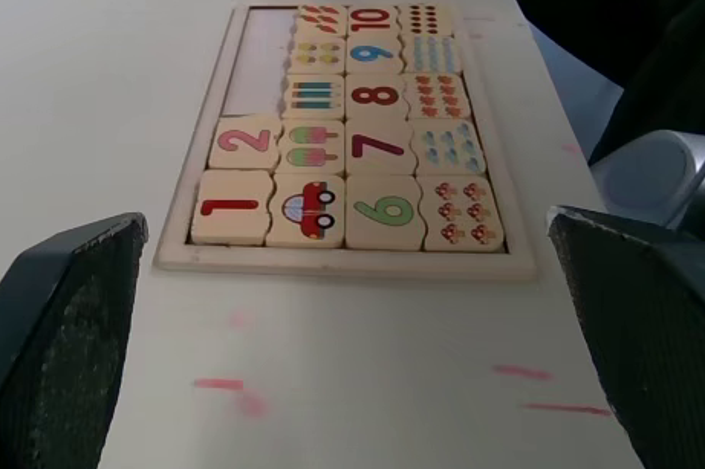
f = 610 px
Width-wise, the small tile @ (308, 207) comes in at 2.8 cm.
